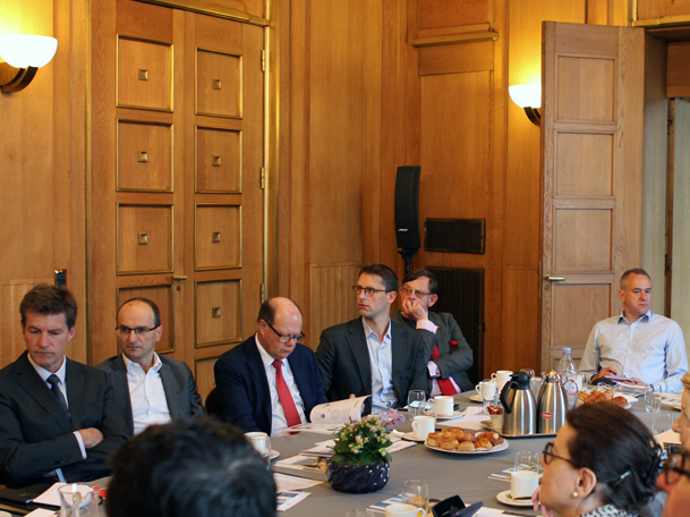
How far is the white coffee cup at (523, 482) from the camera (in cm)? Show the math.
Opposite edges: (510, 476), (541, 476)
True span ~ 8.9 cm
Span in pixels = 541 - 510 = 31 px
Focal length ~ 870 px
Distance from the camera = focal length * true span / span in pixels = 870 * 8.9 / 31 = 249.8 cm
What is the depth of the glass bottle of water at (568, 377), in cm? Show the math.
Opposite edges: (562, 348), (576, 403)
True span ~ 26.1 cm
Span in pixels = sqrt((576 - 562)**2 + (403 - 348)**2) = 57 px
Distance from the camera = focal length * true span / span in pixels = 870 * 26.1 / 57 = 398.4 cm
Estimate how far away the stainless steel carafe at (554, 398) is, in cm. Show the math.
Opposite edges: (552, 371), (552, 434)
True span ~ 25.1 cm
Span in pixels = 434 - 371 = 63 px
Distance from the camera = focal length * true span / span in pixels = 870 * 25.1 / 63 = 346.6 cm
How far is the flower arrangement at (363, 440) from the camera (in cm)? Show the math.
Opposite edges: (331, 460), (404, 417)
True span ~ 25.7 cm
Span in pixels = sqrt((404 - 331)**2 + (460 - 417)**2) = 85 px
Distance from the camera = focal length * true span / span in pixels = 870 * 25.7 / 85 = 263.0 cm
